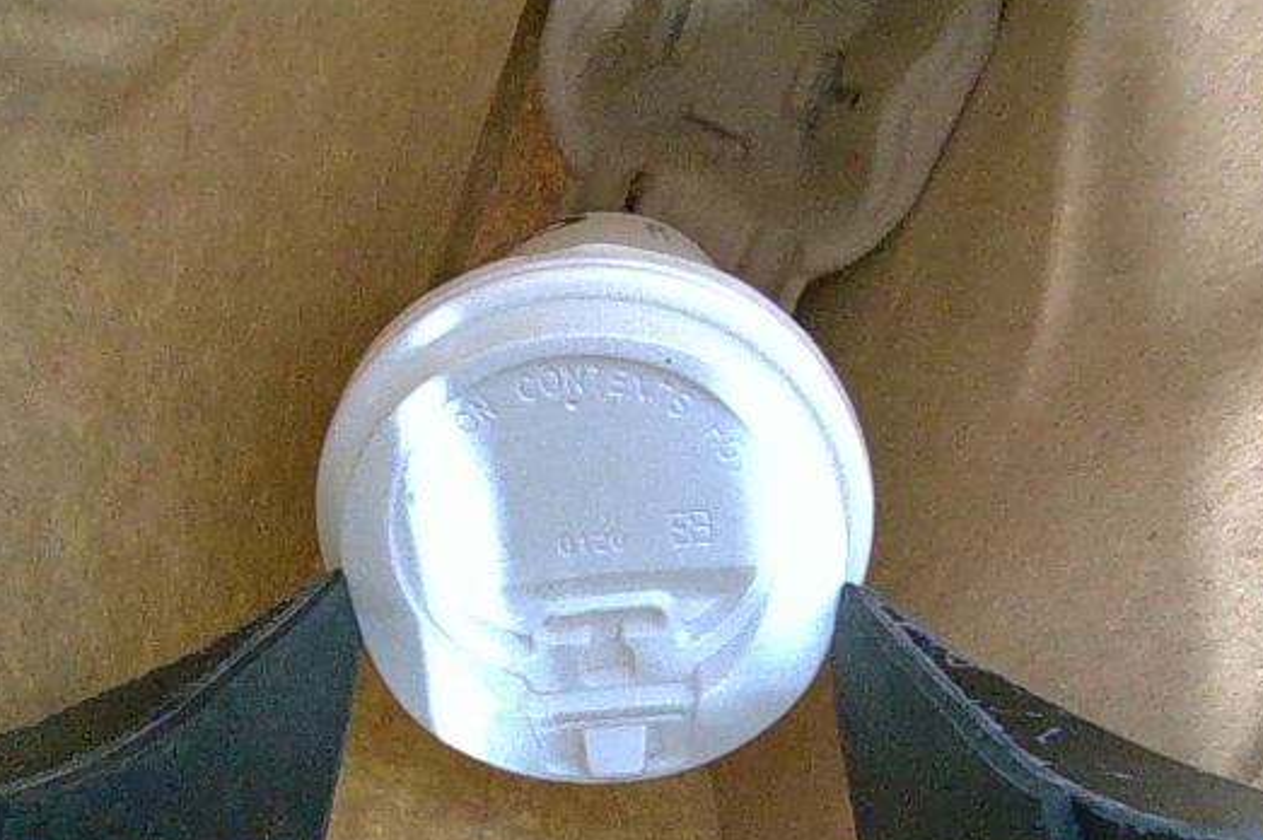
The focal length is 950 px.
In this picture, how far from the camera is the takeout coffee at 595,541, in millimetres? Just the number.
142
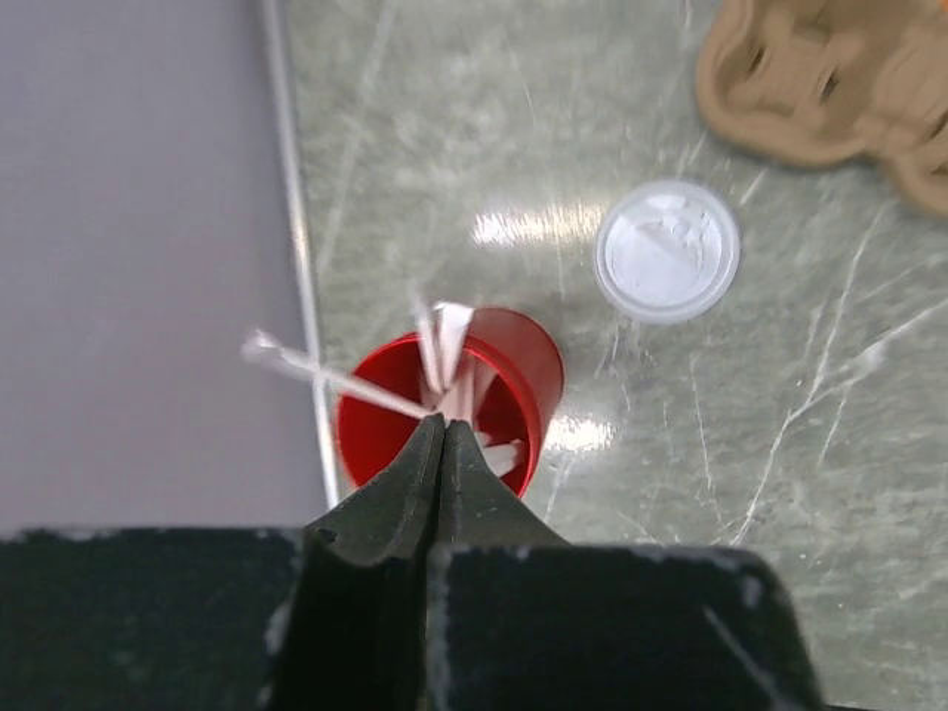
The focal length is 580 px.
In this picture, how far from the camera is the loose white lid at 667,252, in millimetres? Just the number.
390
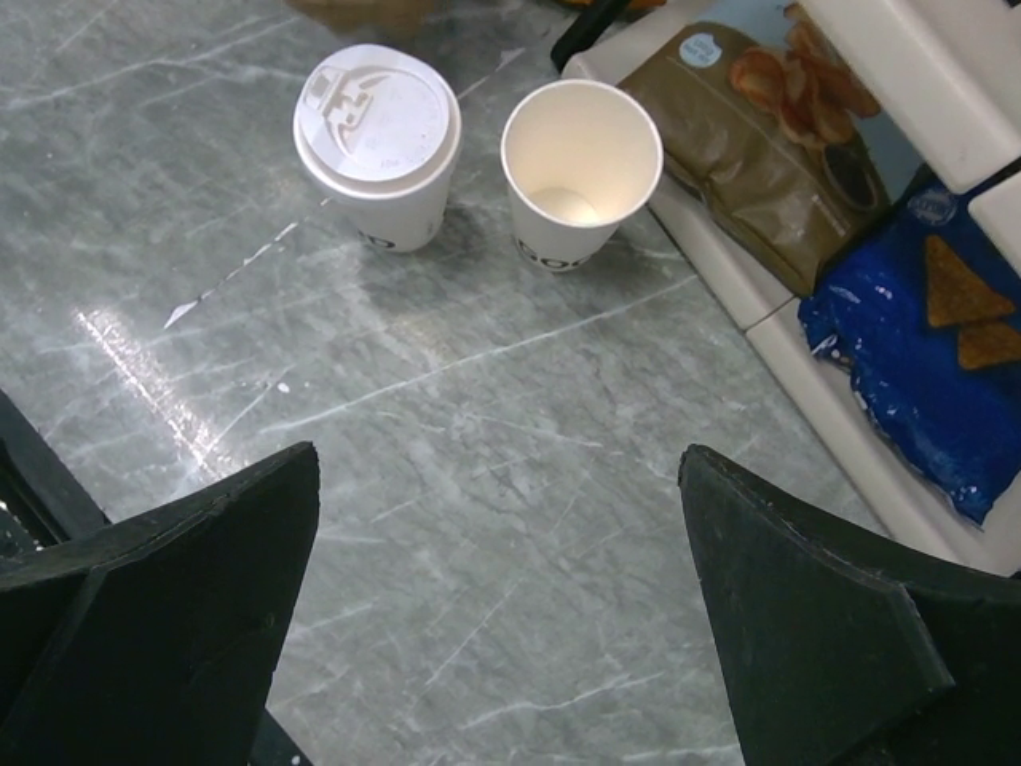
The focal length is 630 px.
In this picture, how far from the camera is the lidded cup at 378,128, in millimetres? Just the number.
328
